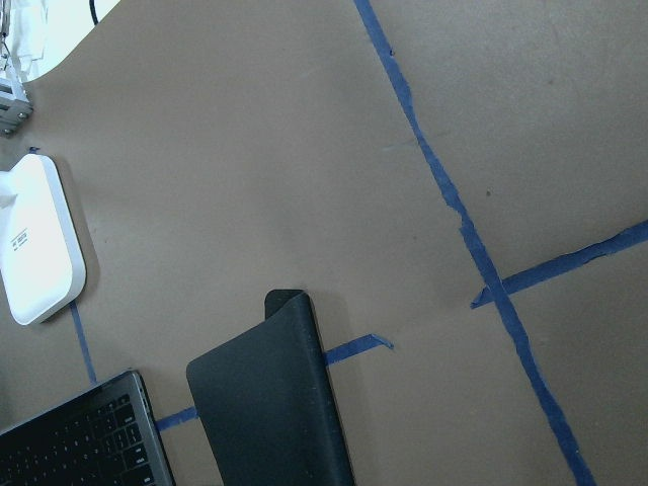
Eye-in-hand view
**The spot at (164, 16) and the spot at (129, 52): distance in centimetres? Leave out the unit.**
5.4

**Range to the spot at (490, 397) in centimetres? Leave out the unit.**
29.2

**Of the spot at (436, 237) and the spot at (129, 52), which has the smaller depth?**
spot at (436, 237)

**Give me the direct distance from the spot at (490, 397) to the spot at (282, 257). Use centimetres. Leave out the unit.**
17.8

